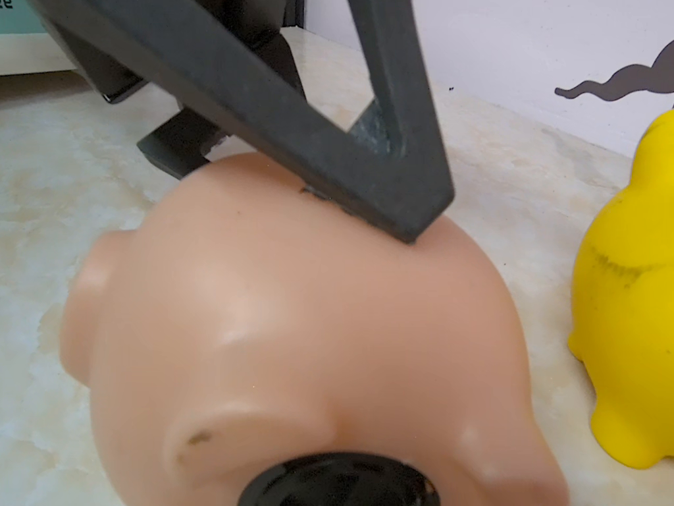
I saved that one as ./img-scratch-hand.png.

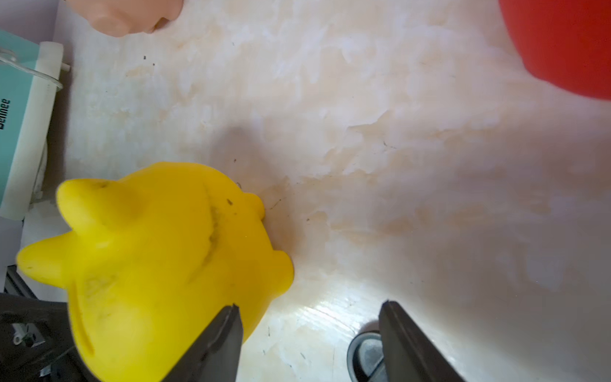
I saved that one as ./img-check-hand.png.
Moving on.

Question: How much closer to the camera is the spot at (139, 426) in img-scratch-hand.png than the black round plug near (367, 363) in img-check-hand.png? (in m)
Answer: 0.059 meters

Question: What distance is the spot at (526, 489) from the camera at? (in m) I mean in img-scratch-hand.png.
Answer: 0.080 meters

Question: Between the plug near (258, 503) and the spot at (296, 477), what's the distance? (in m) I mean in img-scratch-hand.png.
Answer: 0.011 meters

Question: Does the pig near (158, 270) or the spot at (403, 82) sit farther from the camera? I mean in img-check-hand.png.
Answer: The spot at (403, 82)

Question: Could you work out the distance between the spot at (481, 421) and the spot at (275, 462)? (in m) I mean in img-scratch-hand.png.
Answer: 0.040 meters

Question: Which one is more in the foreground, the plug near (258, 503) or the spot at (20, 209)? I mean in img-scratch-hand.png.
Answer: The plug near (258, 503)

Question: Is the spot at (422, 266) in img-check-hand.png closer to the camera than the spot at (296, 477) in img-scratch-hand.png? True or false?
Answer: False

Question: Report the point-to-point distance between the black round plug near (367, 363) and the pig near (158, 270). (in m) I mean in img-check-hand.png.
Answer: 0.121 meters

